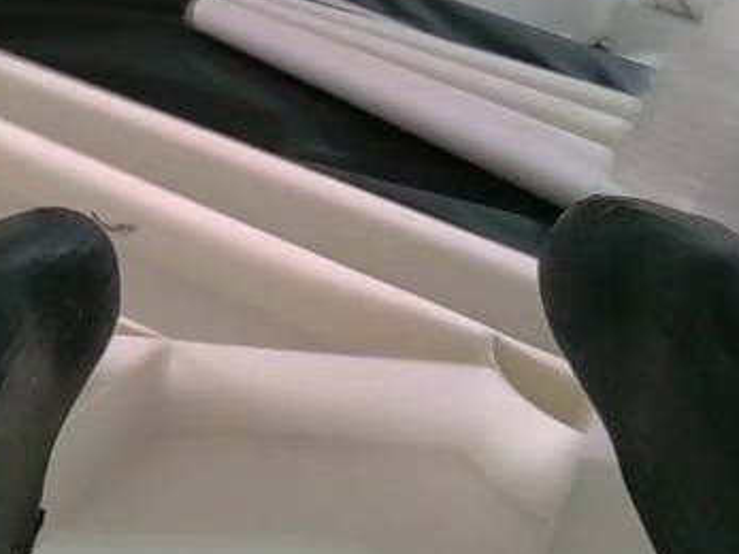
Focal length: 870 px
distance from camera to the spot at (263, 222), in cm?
31.5 cm
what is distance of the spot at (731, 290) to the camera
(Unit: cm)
7.6 cm
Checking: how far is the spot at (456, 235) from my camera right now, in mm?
304 mm
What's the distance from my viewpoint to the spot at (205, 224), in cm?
29.5 cm
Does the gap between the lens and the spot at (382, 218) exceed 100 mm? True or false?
true
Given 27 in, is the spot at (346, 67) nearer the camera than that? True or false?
true
